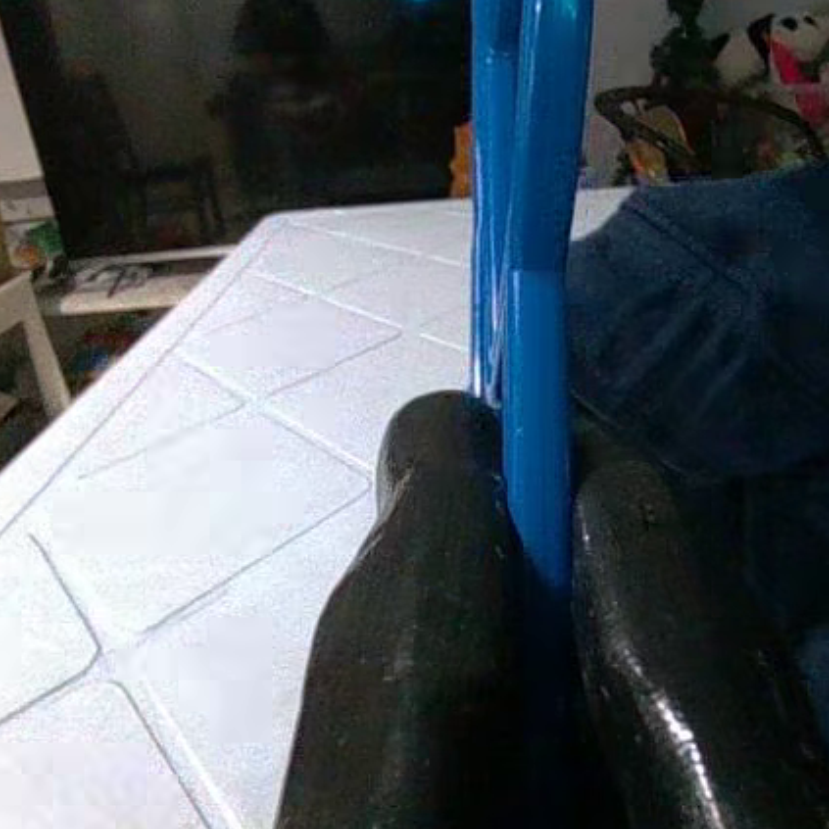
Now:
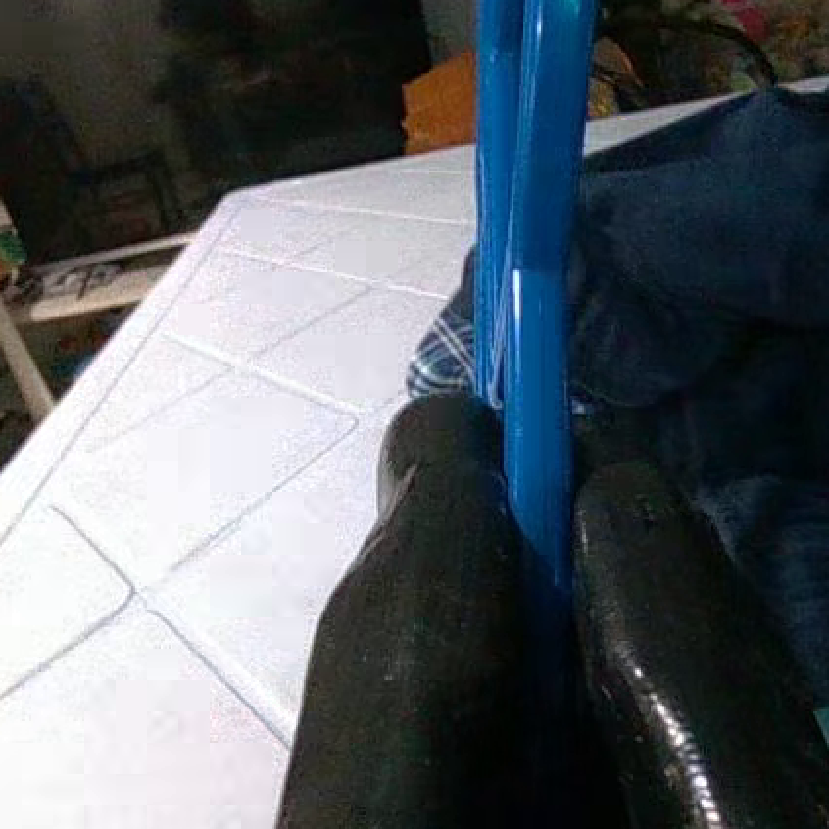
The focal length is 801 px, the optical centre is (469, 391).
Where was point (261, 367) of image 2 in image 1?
[276, 407]
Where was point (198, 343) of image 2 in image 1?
[215, 371]
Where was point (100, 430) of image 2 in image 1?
[98, 454]
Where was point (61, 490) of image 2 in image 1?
[43, 519]
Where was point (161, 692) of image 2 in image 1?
[111, 785]
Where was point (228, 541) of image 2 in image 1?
[213, 606]
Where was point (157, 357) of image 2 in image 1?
[171, 381]
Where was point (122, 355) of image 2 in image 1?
[135, 374]
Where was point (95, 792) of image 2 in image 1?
out of view
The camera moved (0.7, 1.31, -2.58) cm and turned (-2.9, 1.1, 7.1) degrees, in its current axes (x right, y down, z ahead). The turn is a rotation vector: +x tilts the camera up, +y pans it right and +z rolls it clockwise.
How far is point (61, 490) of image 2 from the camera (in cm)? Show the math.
Same point in image 1: (43, 519)
Lens distortion: small
With the camera's turn undone = (43, 519) rotated by (2.9, -1.1, -7.1) degrees = (44, 531)
Shift in y = 531 - 490 = 41 px
Pixels from centre = 531 - 391 = 140 px
Depth = (focal length · move down - pixels from centre · move ahead) / shift = (801 · 1.31 - 140 · (-2.58)) / 41 = (1049.31 - (-361.2)) / 41 = 1410.51 / 41 = 34.4 cm
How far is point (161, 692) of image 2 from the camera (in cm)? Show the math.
Same point in image 1: (111, 785)
Lens distortion: small
With the camera's turn undone = (111, 785) rotated by (2.9, -1.1, -7.1) degrees = (150, 780)
Shift in y = 780 - 692 = 88 px
Pixels from centre = 780 - 391 = 389 px
Depth = (focal length · move down - pixels from centre · move ahead) / shift = (801 · 1.31 - 389 · (-2.58)) / 88 = (1049.31 - (-1003.62)) / 88 = 2052.93 / 88 = 23.3 cm
